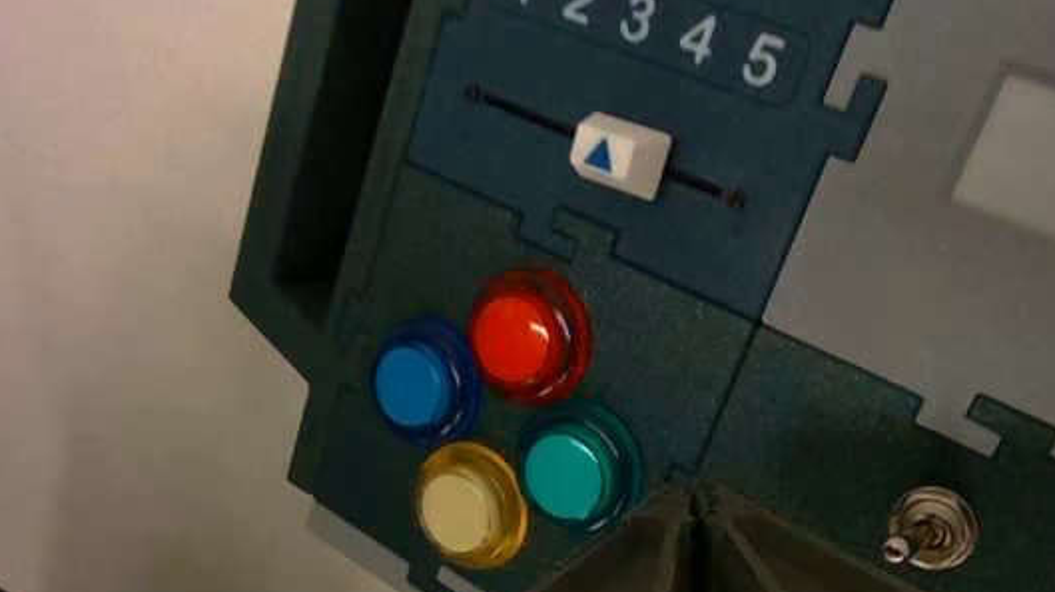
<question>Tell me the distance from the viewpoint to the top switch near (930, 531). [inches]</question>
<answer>Looks like 7 in.</answer>
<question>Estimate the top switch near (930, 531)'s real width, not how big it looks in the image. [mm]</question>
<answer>It's about 17 mm across.</answer>
